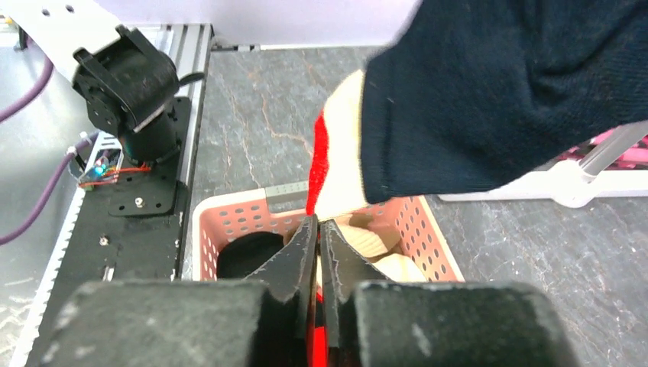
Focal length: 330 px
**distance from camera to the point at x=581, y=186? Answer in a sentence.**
The distance between the lens and the point at x=581, y=186 is 15.6 inches.

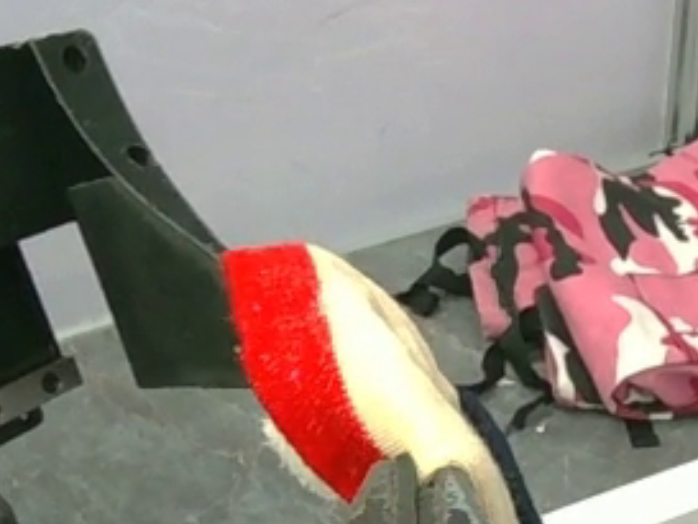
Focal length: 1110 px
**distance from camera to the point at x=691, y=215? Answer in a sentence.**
The distance between the lens and the point at x=691, y=215 is 29.4 inches.

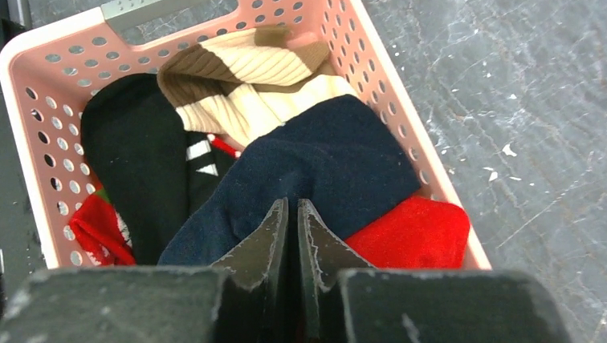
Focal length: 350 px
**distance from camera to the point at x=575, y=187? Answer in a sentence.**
The distance between the lens and the point at x=575, y=187 is 10.8 inches.

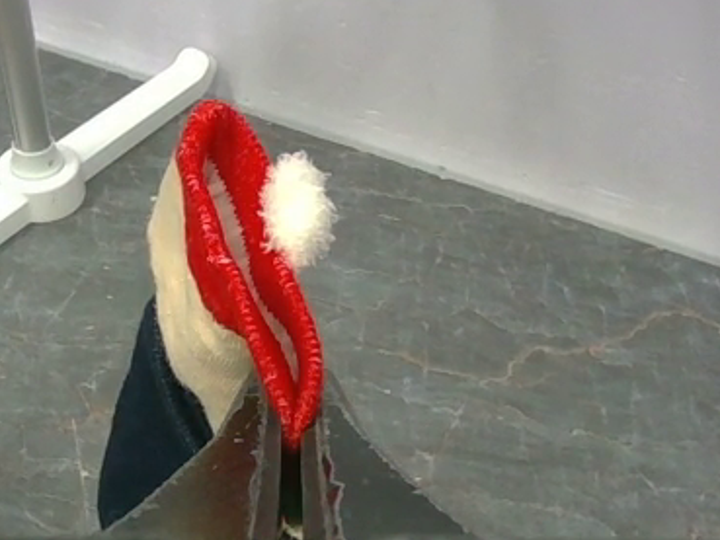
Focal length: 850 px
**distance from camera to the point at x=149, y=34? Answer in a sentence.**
The distance between the lens and the point at x=149, y=34 is 27.3 inches.

